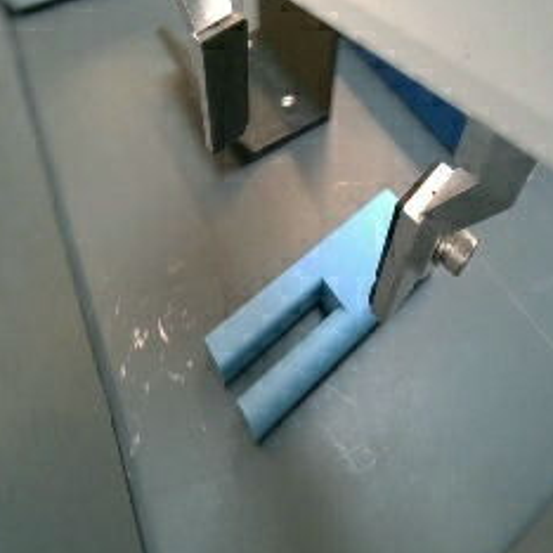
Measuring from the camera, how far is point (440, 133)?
0.31m

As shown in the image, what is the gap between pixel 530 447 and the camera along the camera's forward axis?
20.4 centimetres

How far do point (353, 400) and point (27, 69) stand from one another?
1.243 feet

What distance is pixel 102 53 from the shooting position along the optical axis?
367mm

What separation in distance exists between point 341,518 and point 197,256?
15.4 cm

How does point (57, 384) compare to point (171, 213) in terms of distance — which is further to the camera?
point (171, 213)

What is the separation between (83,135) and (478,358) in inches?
12.94

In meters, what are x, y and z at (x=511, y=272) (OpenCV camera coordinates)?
(0.163, -0.002, 0.255)

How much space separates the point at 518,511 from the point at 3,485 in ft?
0.80

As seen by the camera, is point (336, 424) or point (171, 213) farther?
point (171, 213)

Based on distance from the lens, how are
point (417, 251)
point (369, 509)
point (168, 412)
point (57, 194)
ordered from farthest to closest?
1. point (57, 194)
2. point (168, 412)
3. point (369, 509)
4. point (417, 251)

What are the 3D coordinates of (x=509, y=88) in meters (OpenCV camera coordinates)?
(0.037, -0.023, 0.059)

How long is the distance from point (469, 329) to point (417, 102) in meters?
0.16

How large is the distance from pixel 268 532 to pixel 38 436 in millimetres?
116

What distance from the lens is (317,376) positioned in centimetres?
20.9

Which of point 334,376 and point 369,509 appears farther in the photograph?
point 334,376

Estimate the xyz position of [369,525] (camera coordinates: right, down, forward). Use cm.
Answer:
(4.8, 9.6, 18.8)

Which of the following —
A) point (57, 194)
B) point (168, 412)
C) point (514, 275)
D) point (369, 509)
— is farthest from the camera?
point (57, 194)

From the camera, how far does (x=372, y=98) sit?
1.103 ft

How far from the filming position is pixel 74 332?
0.22 meters

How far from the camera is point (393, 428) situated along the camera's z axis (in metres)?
0.21

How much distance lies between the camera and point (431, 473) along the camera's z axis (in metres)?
0.20

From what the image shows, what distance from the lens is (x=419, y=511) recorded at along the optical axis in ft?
0.62
